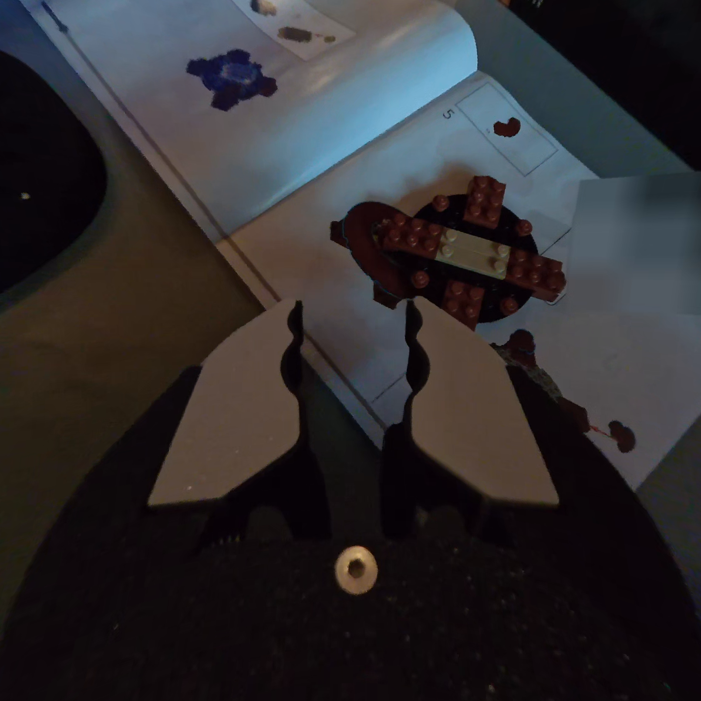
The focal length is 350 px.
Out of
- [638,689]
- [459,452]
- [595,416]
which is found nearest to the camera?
[638,689]

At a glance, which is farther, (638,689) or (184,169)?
(184,169)

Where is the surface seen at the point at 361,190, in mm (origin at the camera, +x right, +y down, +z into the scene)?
(6, -80, 168)

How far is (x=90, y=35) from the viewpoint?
18.2cm

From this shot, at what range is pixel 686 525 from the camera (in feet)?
0.469

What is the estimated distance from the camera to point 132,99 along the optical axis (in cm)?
17.3

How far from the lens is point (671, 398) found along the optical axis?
153 millimetres

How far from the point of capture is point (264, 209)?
0.540 feet

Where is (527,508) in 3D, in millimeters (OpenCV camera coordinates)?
(31, 27, 62)

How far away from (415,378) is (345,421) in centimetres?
5.3

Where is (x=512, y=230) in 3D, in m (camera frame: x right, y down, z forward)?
(0.076, -0.057, 0.160)

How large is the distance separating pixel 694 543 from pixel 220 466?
0.610 ft

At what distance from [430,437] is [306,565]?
0.034 meters

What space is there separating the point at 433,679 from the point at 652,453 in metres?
0.159

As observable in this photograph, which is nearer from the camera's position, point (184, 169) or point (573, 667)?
point (573, 667)

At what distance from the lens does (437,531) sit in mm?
59

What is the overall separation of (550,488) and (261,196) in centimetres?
16.0

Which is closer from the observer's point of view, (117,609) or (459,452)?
(117,609)

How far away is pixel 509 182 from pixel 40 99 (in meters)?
0.226

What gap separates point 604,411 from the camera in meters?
0.151

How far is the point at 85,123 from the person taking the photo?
0.172m

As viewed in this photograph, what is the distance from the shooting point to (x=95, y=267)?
0.516 feet

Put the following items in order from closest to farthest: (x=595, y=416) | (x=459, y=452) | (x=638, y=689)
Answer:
1. (x=638, y=689)
2. (x=459, y=452)
3. (x=595, y=416)
